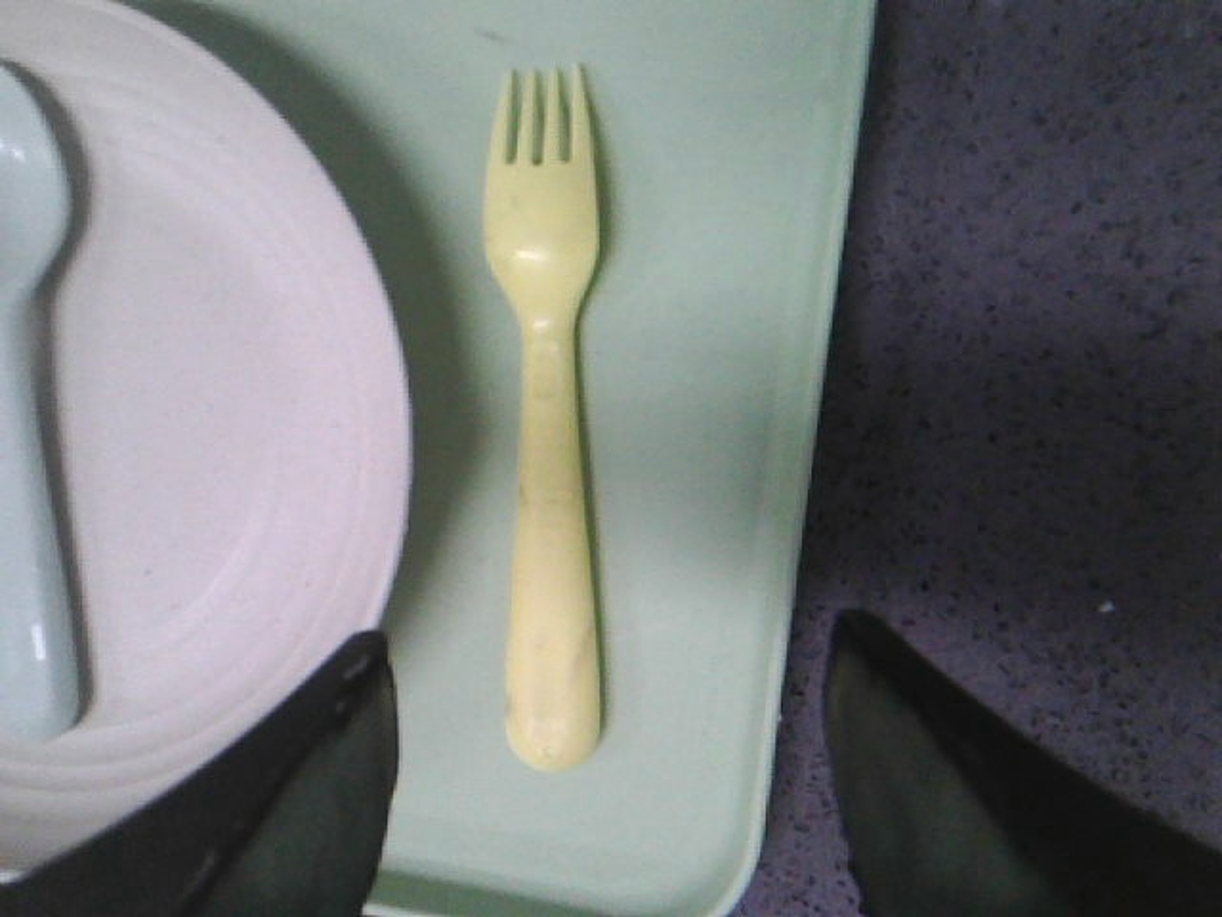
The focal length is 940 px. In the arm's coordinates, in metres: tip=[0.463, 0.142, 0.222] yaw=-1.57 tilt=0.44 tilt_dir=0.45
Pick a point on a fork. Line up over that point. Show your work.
Fork: at (541, 201)
Going straight down, the gripper lands at: (710, 591)
Gap right in the image ≈ -0.035 m
Gap up in the image ≈ 0.087 m
Image right, in the arm's axes = (cos(yaw), sin(yaw)) = (cos(-1.57), sin(-1.57)) = (0.001, -1.000)
Image up, in the arm's axes = (-sin(yaw), cos(yaw)) = (1.000, 0.001)
Move = gap right × image right + gap up × image up = -0.035 × (0.001, -1.000) + 0.087 × (1.000, 0.001) = (0.087, 0.035) m
New position = tip + move = (0.463, 0.142) + (0.087, 0.035) = (0.550, 0.177) m
Length of the move = √(0.087² + 0.035²) = 0.094 m
Lined up before moving (within 0.02 m)? 0.094 ≥ 0.02, so no
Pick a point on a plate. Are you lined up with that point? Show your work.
Plate: at (231, 390)
Going straight down, the gripper lands at: (710, 591)
Gap right in the image ≈ -0.109 m
Gap up in the image ≈ 0.048 m
Image right, in the arm's axes = (cos(yaw), sin(yaw)) = (cos(-1.57), sin(-1.57)) = (0.001, -1.000)
Image up, in the arm's axes = (-sin(yaw), cos(yaw)) = (1.000, 0.001)
Move = gap right × image right + gap up × image up = -0.109 × (0.001, -1.000) + 0.048 × (1.000, 0.001) = (0.048, 0.109) m
New position = tip + move = (0.463, 0.142) + (0.048, 0.109) = (0.511, 0.251) m
Length of the move = √(0.048² + 0.109²) = 0.119 m
Lined up (within 0.02 m)? 0.119 ≥ 0.02, so no
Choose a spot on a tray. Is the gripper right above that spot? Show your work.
Tray: at (728, 104)
Going straight down, the gripper lands at: (710, 591)
Gap right in the image ≈ 0.006 m
Gap up in the image ≈ 0.107 m
Image right, in the arm's axes = (cos(yaw), sin(yaw)) = (cos(-1.57), sin(-1.57)) = (0.001, -1.000)
Image up, in the arm's axes = (-sin(yaw), cos(yaw)) = (1.000, 0.001)
Move = gap right × image right + gap up × image up = 0.006 × (0.001, -1.000) + 0.107 × (1.000, 0.001) = (0.107, -0.006) m
New position = tip + move = (0.463, 0.142) + (0.107, -0.006) = (0.570, 0.136) m
Length of the move = √(0.107² + (-0.006)²) = 0.107 m
Lined up (within 0.02 m)? 0.107 ≥ 0.02, so no
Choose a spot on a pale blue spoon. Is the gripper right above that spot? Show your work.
Pale blue spoon: at (41, 667)
Going straight down, the gripper lands at: (710, 591)
Gap right in the image ≈ -0.154 m
Gap up in the image ≈ -0.016 m
Image right, in the arm's axes = (cos(yaw), sin(yaw)) = (cos(-1.57), sin(-1.57)) = (0.001, -1.000)
Image up, in the arm's axes = (-sin(yaw), cos(yaw)) = (1.000, 0.001)
Move = gap right × image right + gap up × image up = -0.154 × (0.001, -1.000) + (-0.016) × (1.000, 0.001) = (-0.016, 0.154) m
New position = tip + move = (0.463, 0.142) + (-0.016, 0.154) = (0.447, 0.296) m
Length of the move = √((-0.016)² + 0.154²) = 0.155 m
Lined up (within 0.02 m)? 0.155 ≥ 0.02, so no
